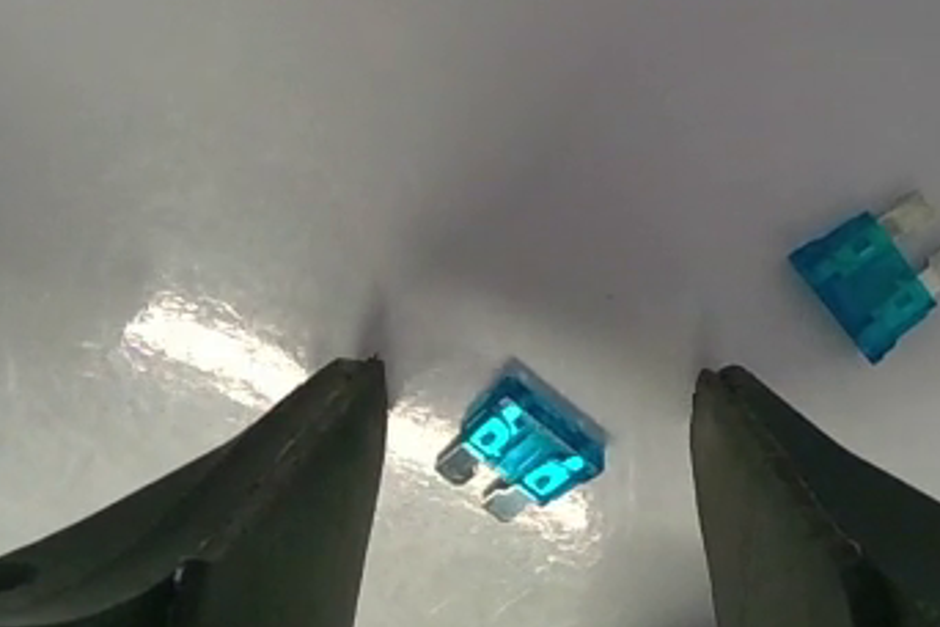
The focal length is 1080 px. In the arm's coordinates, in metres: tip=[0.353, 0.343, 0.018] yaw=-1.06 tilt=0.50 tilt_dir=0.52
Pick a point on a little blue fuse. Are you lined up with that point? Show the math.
Little blue fuse: pixel (540, 446)
Spot straight below the gripper: (517, 376)
Error right in the picture ≈ 0.004 m
Error up in the picture ≈ -0.010 m
Picture right, in the arm's axes = (cos(yaw), sin(yaw)) = (cos(-1.06), sin(-1.06)) = (0.489, -0.872)
Picture up, in the arm's axes = (-sin(yaw), cos(yaw)) = (0.872, 0.489)
Move = error right × picture right + error up × picture up = 0.004 × (0.489, -0.872) + (-0.010) × (0.872, 0.489) = (-0.007, -0.008) m
Goal = tip + move = (0.353, 0.343) + (-0.007, -0.008) = (0.346, 0.335) m
Distance to move = √((-0.007)² + (-0.008)²) = 0.011 m
Lined up (within 0.02 m)? 0.011 < 0.02, so yes
